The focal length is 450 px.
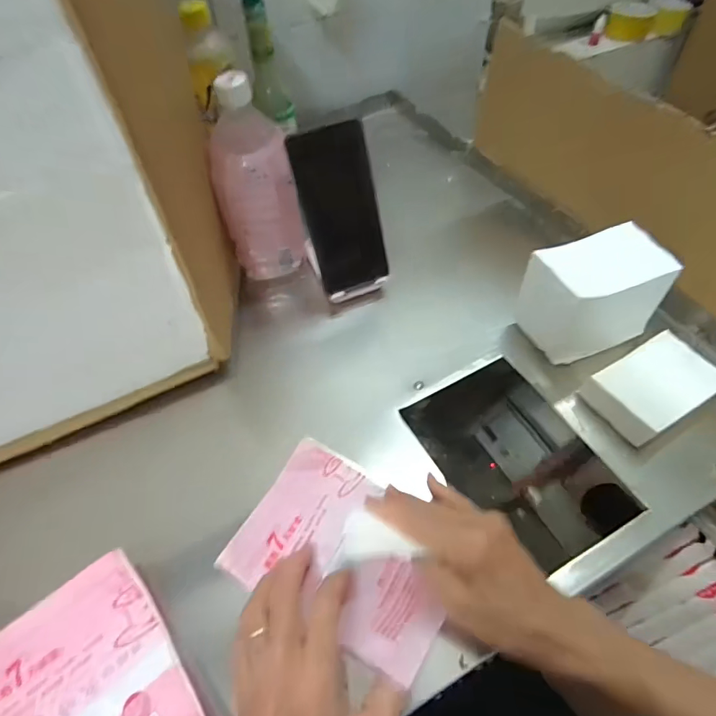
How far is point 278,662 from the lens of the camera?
26.7 cm

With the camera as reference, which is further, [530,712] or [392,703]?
[530,712]

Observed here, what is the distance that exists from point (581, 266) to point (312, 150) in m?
0.262

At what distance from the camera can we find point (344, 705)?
9.95 inches

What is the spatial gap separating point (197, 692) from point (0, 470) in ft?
0.950

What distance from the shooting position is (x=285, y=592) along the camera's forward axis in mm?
294

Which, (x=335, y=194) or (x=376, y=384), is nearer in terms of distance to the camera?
(x=335, y=194)

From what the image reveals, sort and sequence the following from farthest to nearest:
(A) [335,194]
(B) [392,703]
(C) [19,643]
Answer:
(A) [335,194] → (C) [19,643] → (B) [392,703]

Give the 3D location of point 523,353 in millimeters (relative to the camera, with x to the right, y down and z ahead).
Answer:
(165, -5, 448)

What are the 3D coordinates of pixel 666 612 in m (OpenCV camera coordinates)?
(0.249, 0.206, 0.363)

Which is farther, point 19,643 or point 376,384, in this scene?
point 376,384

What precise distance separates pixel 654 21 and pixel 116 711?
1.402 meters

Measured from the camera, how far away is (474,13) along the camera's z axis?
0.716 m

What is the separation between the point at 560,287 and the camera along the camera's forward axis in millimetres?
376

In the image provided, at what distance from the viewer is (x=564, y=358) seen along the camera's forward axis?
17.18 inches

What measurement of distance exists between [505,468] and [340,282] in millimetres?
302

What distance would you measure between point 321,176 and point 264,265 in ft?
0.419

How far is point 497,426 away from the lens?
0.564 m

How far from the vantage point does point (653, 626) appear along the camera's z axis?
36.4cm

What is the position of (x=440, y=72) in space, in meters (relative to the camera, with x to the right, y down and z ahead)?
(0.136, -0.471, 0.740)

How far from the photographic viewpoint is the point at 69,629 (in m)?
0.303

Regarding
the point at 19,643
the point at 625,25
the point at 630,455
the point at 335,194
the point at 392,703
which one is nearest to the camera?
the point at 392,703

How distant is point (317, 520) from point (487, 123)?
1.720 feet
